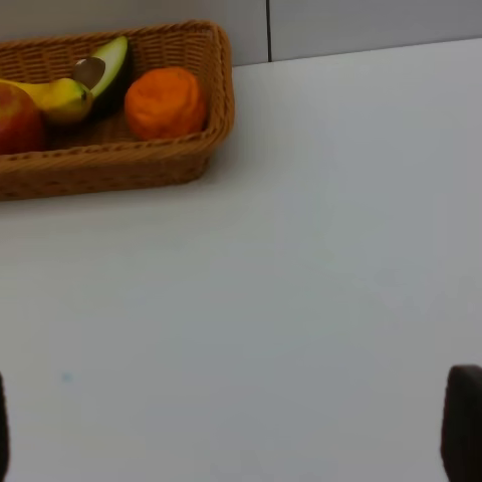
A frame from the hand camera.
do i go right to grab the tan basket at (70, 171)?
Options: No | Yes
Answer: No
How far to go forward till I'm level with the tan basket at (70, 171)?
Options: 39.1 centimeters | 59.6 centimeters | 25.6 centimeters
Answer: 39.1 centimeters
